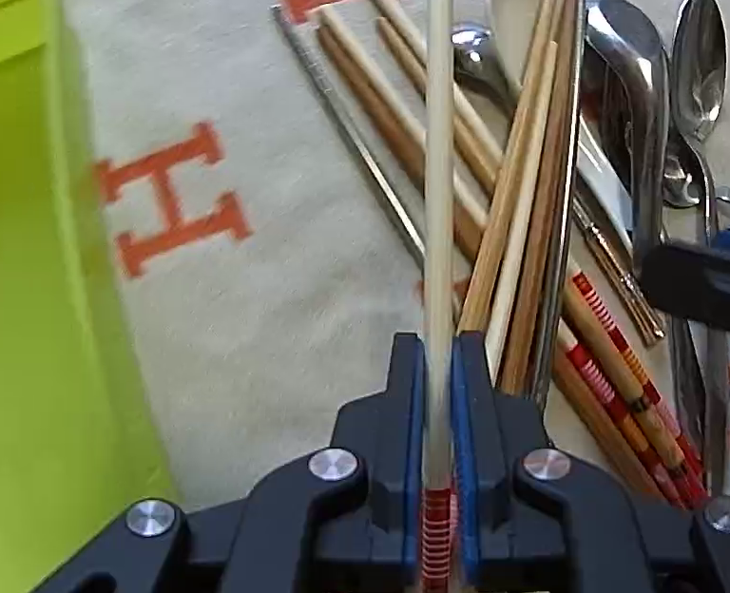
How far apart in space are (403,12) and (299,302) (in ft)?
0.372

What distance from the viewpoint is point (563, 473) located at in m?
0.081

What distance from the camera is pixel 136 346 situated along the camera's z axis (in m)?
0.187

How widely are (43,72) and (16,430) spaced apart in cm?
13.4

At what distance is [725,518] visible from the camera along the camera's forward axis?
66 millimetres

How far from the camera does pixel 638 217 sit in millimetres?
190

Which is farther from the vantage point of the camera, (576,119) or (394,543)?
(576,119)

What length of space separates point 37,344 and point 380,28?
171 mm

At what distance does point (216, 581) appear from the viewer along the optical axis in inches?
2.89

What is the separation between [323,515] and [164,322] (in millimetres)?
127

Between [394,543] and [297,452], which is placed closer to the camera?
[394,543]

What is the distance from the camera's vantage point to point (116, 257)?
190 mm

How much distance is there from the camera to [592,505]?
0.242 ft

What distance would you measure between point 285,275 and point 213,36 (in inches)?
3.73

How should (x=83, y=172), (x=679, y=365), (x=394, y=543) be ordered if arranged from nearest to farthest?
(x=394, y=543), (x=83, y=172), (x=679, y=365)

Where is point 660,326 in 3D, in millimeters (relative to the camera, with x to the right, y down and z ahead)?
(107, 14, 195)

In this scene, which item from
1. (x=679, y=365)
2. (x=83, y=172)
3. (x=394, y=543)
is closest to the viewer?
(x=394, y=543)

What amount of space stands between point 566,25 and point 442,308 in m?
0.132

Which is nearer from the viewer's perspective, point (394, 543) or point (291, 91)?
point (394, 543)

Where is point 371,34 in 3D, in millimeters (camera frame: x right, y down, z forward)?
(1, -97, 203)

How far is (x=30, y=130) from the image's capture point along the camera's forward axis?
0.190 m

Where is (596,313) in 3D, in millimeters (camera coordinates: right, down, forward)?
(79, 7, 191)

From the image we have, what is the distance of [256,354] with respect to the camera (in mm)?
189
